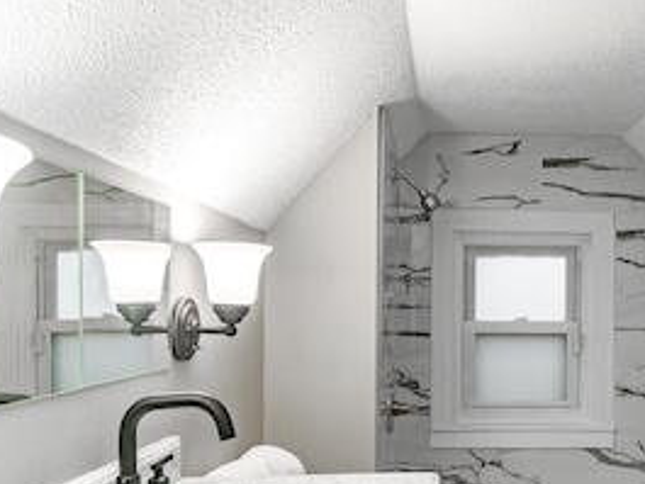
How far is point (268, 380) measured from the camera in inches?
105

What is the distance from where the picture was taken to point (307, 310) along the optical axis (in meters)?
2.64

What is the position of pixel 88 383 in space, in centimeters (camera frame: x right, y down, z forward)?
(-44, 28, 151)

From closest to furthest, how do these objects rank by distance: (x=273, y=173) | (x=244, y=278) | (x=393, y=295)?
(x=244, y=278) → (x=273, y=173) → (x=393, y=295)

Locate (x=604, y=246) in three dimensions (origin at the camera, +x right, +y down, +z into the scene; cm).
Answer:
(133, 2, 323)

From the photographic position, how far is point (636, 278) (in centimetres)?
319

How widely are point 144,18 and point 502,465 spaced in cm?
263

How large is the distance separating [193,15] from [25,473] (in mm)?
831

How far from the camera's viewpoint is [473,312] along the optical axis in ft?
11.1

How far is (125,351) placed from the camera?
1.69 metres

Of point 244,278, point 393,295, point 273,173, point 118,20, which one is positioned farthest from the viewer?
point 393,295

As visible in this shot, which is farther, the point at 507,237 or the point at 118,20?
the point at 507,237

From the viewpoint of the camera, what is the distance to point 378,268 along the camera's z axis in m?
2.59

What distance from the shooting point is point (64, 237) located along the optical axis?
56.9 inches

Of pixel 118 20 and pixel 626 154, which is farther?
pixel 626 154

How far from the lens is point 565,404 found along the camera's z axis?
327 cm

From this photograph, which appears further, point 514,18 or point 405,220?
point 405,220

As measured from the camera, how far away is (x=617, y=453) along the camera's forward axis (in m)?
3.13

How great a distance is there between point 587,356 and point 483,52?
1.65 m

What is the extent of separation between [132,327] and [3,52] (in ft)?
2.20

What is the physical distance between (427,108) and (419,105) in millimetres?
59

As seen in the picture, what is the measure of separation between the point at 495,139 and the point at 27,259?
246 cm

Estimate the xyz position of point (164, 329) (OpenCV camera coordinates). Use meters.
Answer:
(-0.35, 0.21, 1.79)
